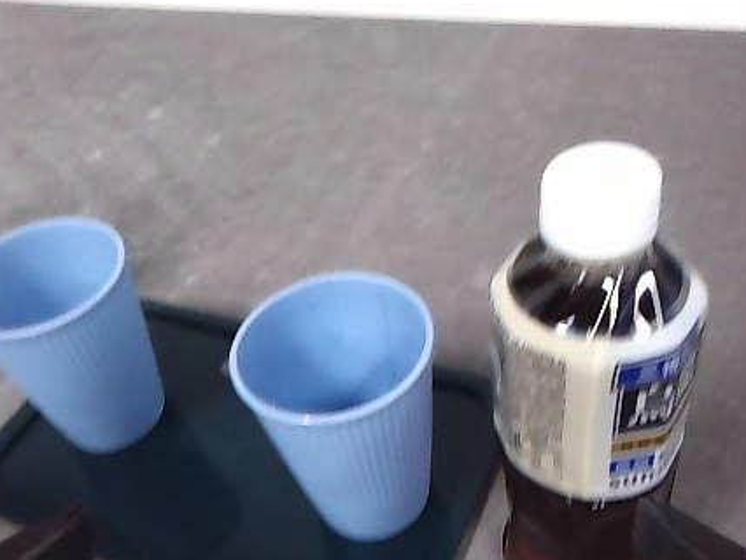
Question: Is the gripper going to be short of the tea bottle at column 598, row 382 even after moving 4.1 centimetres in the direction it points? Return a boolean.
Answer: True

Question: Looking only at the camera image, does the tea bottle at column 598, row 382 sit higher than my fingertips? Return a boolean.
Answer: True.

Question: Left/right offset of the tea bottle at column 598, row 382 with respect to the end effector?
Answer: About 6.5 centimetres right.

